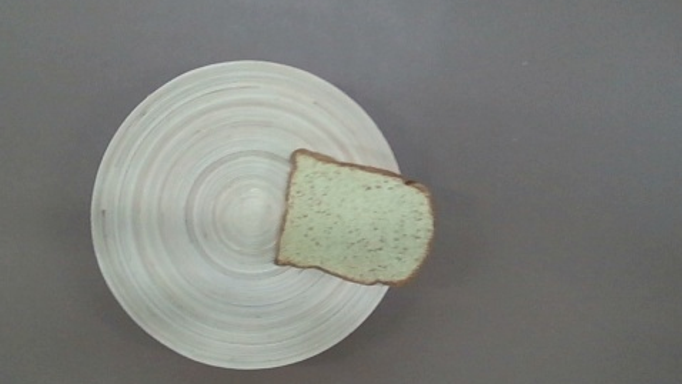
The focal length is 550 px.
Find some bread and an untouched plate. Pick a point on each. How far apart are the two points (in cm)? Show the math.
Bread: at (357, 220), depth ≈ 51.8 cm
Untouched plate: at (189, 199), depth ≈ 54.8 cm
Gap across the image ≈ 16.4 cm
Depth gap = 54.8 - 51.8 = 3.0 cm
Straight-line distance = sqrt(gap across the image^2 + depth gap^2) = sqrt(16.4^2 + 3.0^2) = 16.7 cm
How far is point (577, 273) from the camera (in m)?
0.578
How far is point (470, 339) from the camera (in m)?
0.590
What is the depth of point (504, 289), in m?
0.581
